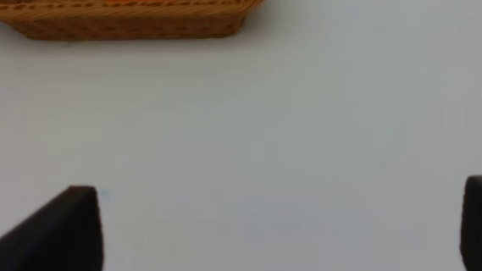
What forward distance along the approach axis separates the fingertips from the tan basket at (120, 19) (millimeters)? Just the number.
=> 381
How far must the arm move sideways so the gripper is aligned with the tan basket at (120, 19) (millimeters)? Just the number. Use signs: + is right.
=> -141
